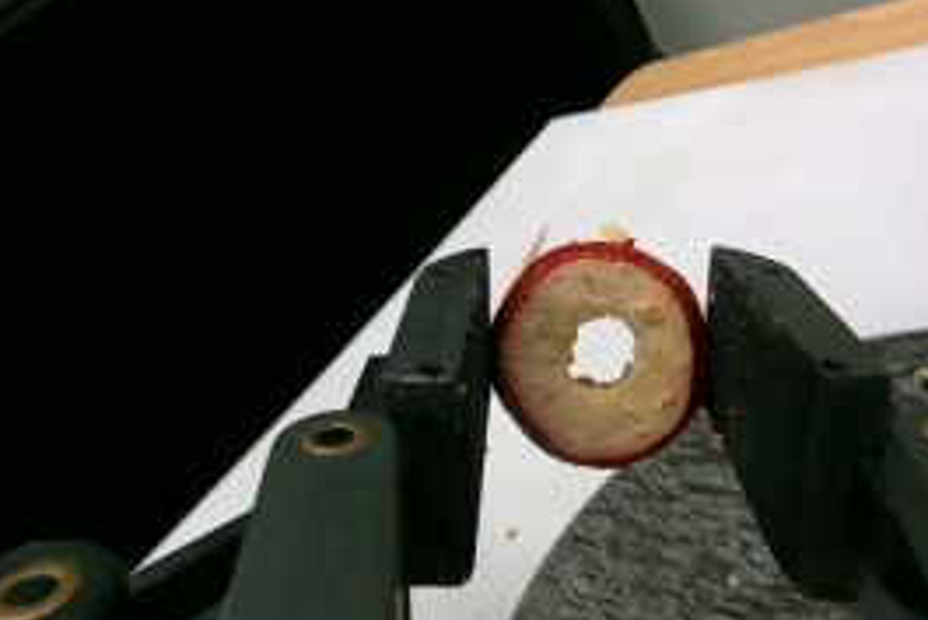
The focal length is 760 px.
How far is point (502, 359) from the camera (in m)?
0.10
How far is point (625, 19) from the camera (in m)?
1.50
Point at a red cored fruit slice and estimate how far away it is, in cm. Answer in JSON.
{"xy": [600, 418], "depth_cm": 9.6}
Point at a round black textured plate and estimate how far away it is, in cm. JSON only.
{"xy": [663, 604], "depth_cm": 20.8}
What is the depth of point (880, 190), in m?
0.31
